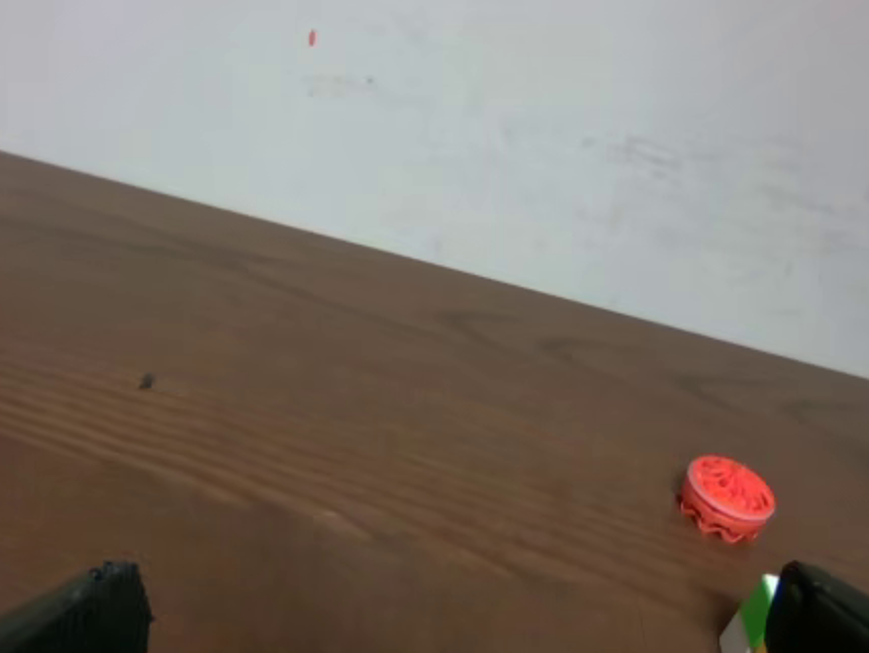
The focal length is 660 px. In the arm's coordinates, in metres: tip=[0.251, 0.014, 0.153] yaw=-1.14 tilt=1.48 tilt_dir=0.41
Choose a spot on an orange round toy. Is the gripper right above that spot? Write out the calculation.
Orange round toy: at (728, 498)
Spot straight below the gripper: below the image
Offset right in the image: about 0.200 m
Offset up in the image: about 0.219 m
Image right, in the arm's axes = (cos(yaw), sin(yaw)) = (cos(-1.14), sin(-1.14)) = (0.418, -0.909)
Image up, in the arm's axes = (-sin(yaw), cos(yaw)) = (0.909, 0.418)
Move = offset right * image right + offset up * image up = 0.200 * (0.418, -0.909) + 0.219 * (0.909, 0.418) = (0.283, -0.090) m
New position = tip + move = (0.251, 0.014) + (0.283, -0.090) = (0.534, -0.076) m
Length of the move = sqrt(0.283^2 + (-0.090)^2) = 0.297 m
Lined up (within 0.02 m)? 0.297 >= 0.02, so no
